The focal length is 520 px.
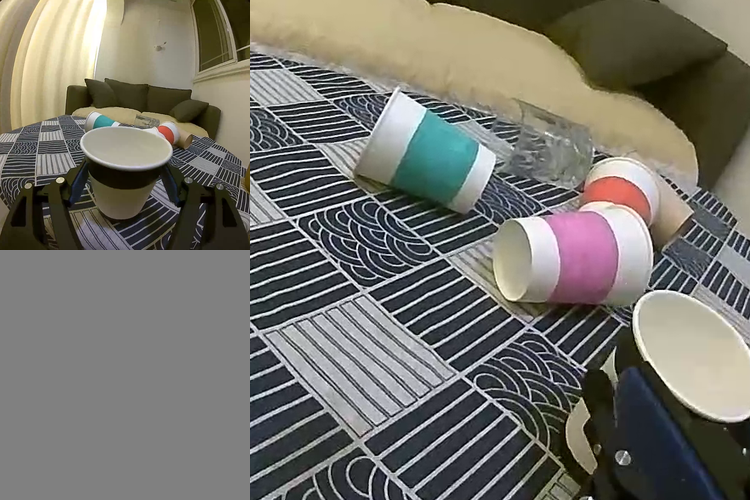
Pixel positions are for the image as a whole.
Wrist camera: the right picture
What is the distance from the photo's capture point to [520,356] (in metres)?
0.31

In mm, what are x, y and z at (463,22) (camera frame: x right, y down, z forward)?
(-73, -524, 1132)

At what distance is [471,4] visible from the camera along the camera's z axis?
1300 mm

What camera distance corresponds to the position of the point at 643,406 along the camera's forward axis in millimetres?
107

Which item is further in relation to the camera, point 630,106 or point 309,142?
point 630,106

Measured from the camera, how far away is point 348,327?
0.27 metres

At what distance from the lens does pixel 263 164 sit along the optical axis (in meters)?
0.35

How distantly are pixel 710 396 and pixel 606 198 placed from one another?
23.9cm

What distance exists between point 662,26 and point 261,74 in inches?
36.21

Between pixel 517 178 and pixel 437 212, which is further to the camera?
pixel 517 178

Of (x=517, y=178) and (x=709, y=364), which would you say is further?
(x=517, y=178)

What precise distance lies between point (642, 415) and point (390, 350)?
0.19 m

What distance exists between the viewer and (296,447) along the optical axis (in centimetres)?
20.2

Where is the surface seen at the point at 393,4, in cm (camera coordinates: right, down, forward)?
(-21.4, -52.2, 100.9)

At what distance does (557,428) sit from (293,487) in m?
0.15

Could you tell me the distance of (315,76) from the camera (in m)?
0.52

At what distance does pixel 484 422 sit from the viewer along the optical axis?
259 mm
